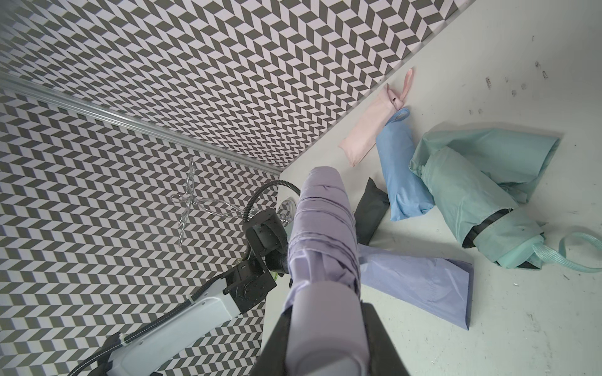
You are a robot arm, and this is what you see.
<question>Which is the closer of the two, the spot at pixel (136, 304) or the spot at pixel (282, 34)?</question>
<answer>the spot at pixel (282, 34)</answer>
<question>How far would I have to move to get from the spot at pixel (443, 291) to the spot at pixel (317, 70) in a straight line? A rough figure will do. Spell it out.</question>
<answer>five hundred six millimetres</answer>
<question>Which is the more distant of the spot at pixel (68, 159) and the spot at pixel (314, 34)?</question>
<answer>the spot at pixel (68, 159)</answer>
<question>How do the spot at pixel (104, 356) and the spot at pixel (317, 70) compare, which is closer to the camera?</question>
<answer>the spot at pixel (104, 356)</answer>
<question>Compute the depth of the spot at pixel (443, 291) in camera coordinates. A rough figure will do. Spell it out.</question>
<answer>two hundred eighty-one millimetres</answer>
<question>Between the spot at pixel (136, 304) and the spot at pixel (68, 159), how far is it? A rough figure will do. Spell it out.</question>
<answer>four hundred fifty millimetres</answer>
